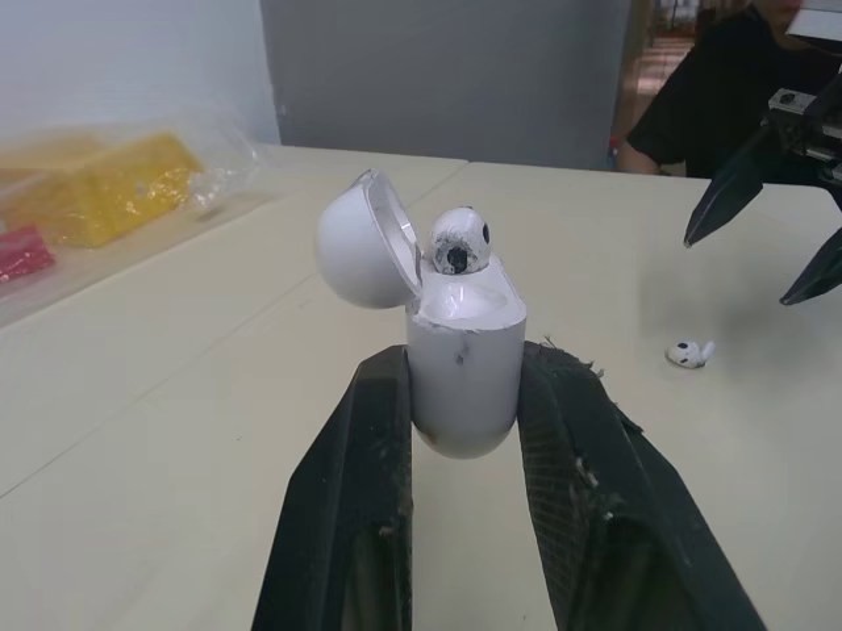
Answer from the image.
(1) Which side border of the image, left or right, has more space between it and the black shirt at <732, 53>?
(1) right (2) left
Solution: 2
(2) To drag the black shirt at <732, 53> toward the centre of the photo, which way should it be pulled, left or right?
(1) right (2) left
Solution: 2
